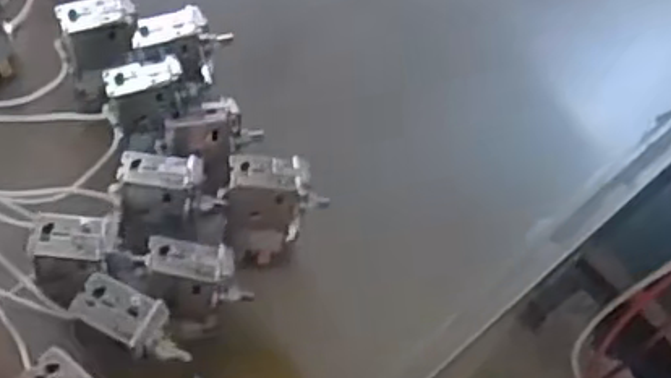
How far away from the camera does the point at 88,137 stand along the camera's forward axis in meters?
0.52

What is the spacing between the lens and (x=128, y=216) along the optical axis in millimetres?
442

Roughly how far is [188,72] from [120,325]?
16.4 cm

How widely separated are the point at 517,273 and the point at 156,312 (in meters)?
0.21

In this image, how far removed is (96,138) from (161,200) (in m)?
0.10

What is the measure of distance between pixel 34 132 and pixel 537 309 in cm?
44.0

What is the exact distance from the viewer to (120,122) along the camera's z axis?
0.48 metres

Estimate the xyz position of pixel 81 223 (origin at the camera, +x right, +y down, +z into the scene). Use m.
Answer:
(-0.118, 0.016, 0.420)

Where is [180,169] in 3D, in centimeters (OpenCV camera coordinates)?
(-7.5, -0.9, 44.0)

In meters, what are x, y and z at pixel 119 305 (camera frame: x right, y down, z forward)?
(-0.094, 0.050, 0.391)

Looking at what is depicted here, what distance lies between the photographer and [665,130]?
566 mm

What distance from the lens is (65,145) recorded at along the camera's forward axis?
515mm

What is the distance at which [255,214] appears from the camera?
0.45 meters

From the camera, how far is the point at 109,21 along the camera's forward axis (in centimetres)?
47.9

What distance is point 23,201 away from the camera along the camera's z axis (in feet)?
1.55

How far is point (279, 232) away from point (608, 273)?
0.23 meters

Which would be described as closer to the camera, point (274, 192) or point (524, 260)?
point (274, 192)

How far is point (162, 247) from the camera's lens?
422mm

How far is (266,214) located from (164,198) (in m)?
0.05
